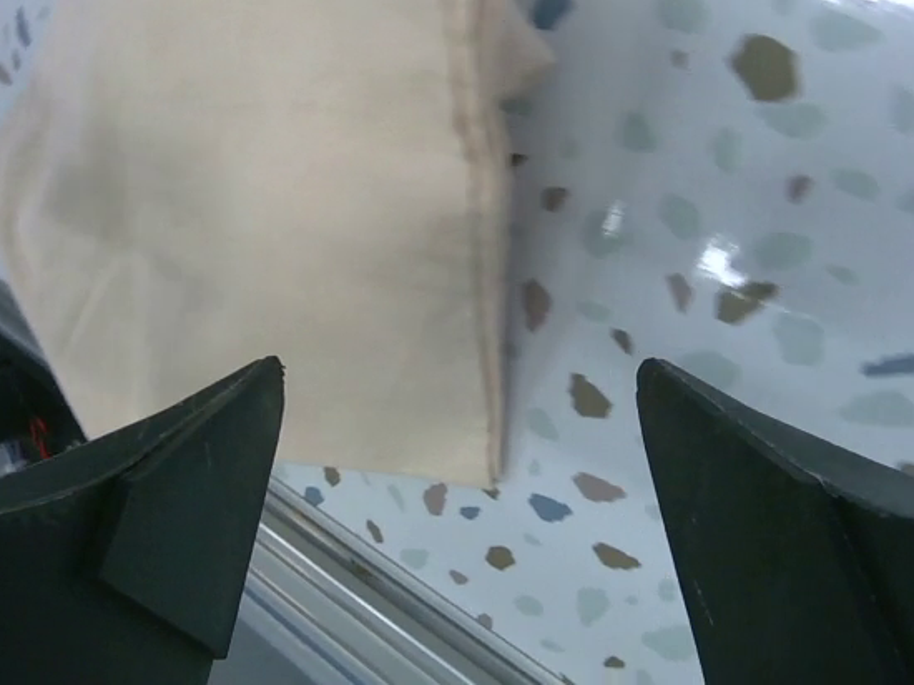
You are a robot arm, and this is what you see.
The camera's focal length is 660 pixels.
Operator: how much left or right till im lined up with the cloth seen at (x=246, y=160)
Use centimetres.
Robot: 7.4 to the left
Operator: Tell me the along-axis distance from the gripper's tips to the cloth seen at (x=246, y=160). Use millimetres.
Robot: 99
